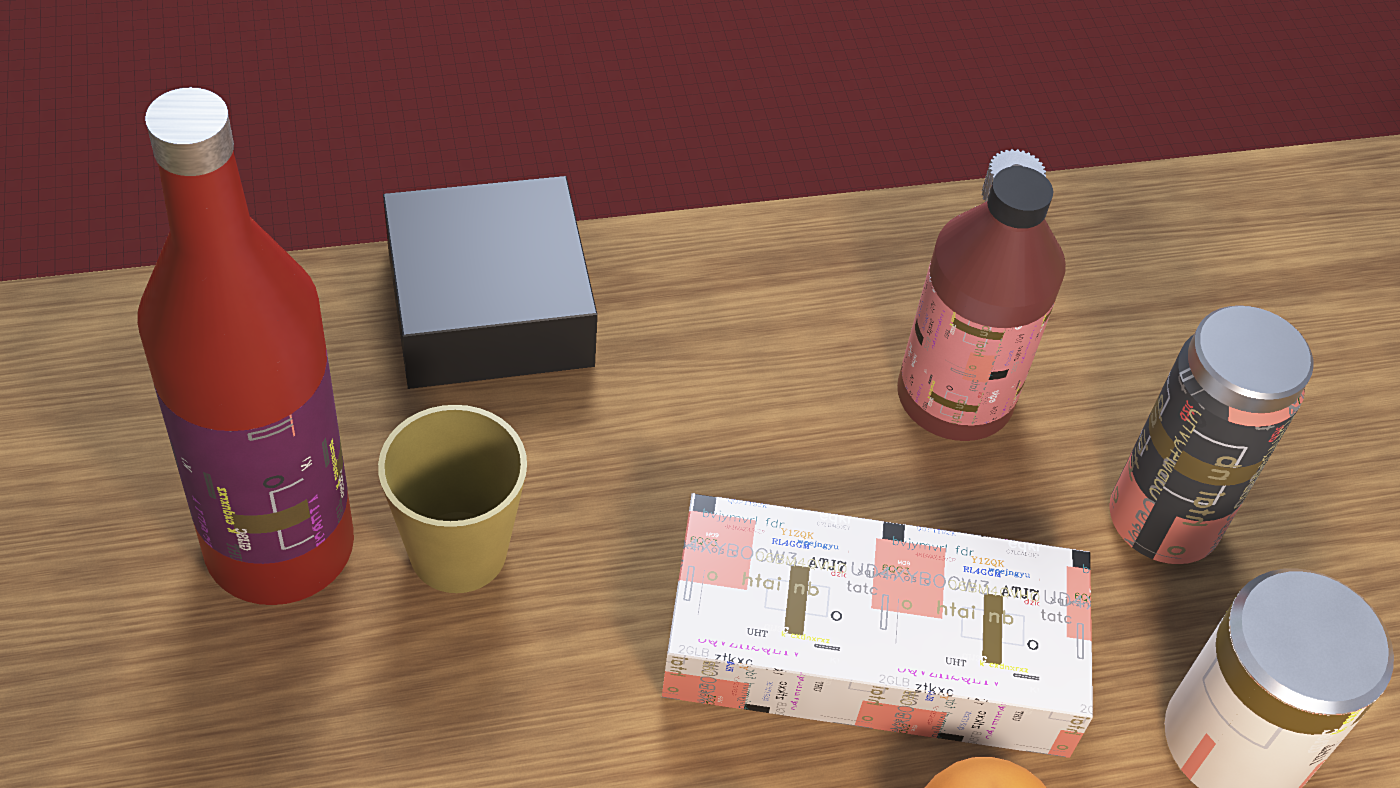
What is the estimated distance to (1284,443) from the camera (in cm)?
98.4

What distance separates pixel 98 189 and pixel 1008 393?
1.528 metres

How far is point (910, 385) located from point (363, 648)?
1.071 ft

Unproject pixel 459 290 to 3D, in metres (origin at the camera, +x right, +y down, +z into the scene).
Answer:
(-0.130, -0.056, 0.942)

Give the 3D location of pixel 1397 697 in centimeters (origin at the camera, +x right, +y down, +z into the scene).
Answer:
(35.7, 15.5, 89.1)

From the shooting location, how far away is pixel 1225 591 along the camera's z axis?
92.1 cm

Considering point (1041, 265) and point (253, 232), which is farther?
point (1041, 265)

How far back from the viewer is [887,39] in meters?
2.423

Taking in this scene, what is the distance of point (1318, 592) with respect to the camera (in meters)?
0.794

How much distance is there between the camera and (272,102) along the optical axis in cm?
225.7

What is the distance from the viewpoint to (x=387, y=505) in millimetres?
912

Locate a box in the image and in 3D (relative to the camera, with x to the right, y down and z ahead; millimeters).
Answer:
(882,626), at (88, 112, 840)

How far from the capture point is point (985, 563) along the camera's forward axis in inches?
34.09

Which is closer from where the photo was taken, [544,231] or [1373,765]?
[1373,765]

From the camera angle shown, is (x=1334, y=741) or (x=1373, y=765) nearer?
(x=1334, y=741)

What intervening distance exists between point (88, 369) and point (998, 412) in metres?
0.497

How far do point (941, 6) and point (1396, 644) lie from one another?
1.706 meters

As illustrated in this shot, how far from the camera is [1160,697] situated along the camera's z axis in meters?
0.880
